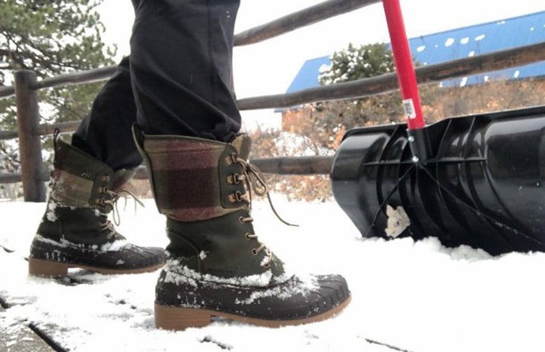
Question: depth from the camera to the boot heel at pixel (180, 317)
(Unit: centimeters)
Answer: ~108.7 cm

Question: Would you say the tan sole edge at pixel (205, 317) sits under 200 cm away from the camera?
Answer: yes

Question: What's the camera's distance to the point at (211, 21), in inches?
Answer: ~43.2 in

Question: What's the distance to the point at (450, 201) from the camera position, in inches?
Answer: ~56.2 in

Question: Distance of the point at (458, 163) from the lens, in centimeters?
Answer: ~141.0 cm

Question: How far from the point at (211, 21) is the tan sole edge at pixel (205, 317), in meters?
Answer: ~0.437 m

